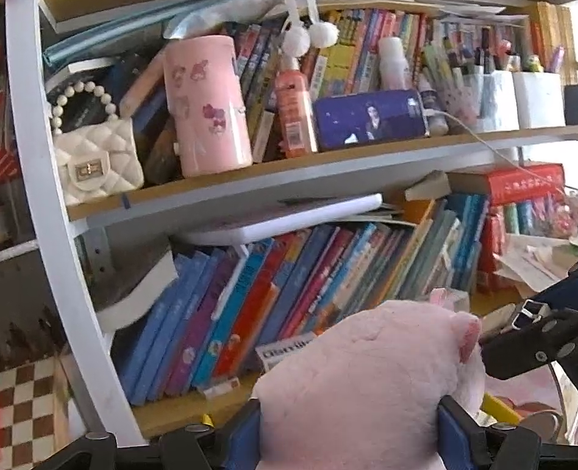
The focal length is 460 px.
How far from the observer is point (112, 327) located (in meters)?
0.539

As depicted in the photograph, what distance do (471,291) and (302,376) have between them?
0.712 metres

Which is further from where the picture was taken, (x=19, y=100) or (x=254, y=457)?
(x=19, y=100)

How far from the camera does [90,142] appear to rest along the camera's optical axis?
0.493 metres

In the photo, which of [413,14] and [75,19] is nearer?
[75,19]

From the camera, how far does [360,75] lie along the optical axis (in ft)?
2.124

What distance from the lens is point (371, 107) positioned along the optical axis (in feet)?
1.986

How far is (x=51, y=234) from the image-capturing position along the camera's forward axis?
1.540 feet

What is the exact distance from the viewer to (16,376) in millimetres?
511

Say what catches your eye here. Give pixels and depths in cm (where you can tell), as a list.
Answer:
- pink plush pig (352, 425): 11.8 cm
- bookshelf (291, 168)

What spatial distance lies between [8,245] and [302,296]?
1.408 feet

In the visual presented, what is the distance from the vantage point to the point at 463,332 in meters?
0.147

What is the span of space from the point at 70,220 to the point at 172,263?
0.142 m

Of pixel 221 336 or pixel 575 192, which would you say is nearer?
pixel 221 336

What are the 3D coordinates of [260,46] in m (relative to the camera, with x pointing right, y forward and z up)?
(-0.046, 0.609, 0.268)

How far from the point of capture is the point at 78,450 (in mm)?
83

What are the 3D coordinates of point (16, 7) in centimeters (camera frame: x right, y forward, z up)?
(-33.2, 42.3, 27.9)

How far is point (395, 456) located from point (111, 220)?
0.580 meters
